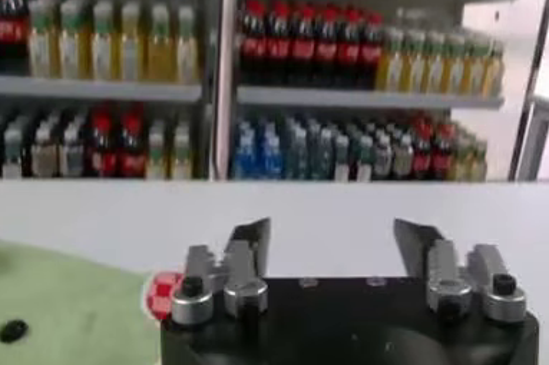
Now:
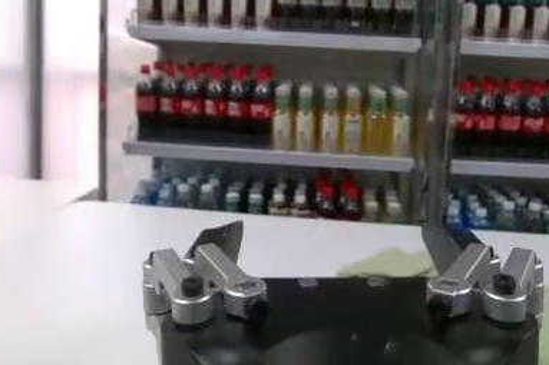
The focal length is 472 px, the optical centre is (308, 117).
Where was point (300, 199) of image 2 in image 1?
[70, 135]
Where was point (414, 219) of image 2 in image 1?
[201, 152]
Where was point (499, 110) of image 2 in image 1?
[293, 36]
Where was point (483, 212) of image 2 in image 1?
[276, 141]
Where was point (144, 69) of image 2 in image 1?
out of view
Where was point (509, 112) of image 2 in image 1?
[302, 37]
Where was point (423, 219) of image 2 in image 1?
[209, 152]
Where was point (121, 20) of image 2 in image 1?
out of view
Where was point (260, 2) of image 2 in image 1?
out of view
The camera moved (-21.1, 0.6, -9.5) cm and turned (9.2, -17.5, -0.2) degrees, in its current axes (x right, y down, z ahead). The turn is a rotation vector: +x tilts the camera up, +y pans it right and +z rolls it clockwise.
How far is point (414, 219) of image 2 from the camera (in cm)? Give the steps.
Same point in image 1: (201, 152)
Lens distortion: small
Corrected for the turn = (201, 152) rotated by (-9.2, 17.5, 0.2) degrees = (346, 229)
Disparity in x = 346 - 414 = -68 px
Pixels from centre = 346 - 308 = 38 px
Depth = (focal length * move right - pixels from centre * move ahead) / disparity = (472 * (-21.1) - 38 * (-9.5)) / (-68) = (-9959.2 - (-361)) / (-68) = -9598.2 / (-68) = 141.2 cm
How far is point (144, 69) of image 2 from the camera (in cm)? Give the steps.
Same point in image 1: out of view, so can't triangulate
Depth by eye ≈ 144.9 cm
